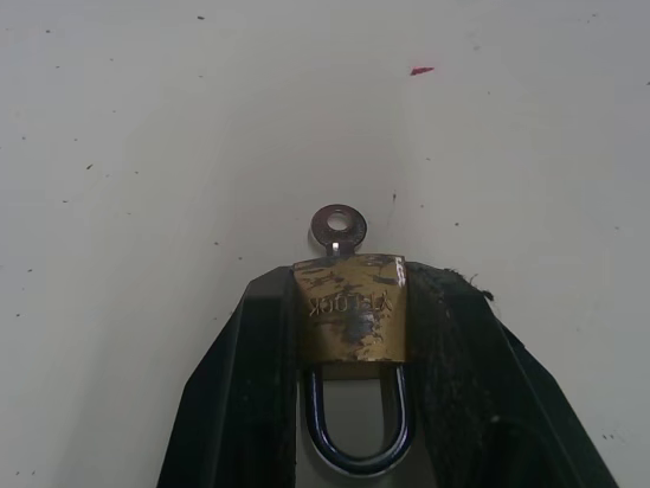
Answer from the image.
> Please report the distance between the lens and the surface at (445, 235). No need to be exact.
About 4 inches.
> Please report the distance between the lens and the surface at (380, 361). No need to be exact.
About 3 inches.
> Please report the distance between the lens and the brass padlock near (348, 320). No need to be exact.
About 4 inches.
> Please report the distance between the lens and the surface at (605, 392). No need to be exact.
About 4 inches.
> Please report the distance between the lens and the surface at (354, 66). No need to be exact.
About 5 inches.
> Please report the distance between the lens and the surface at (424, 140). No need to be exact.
About 5 inches.
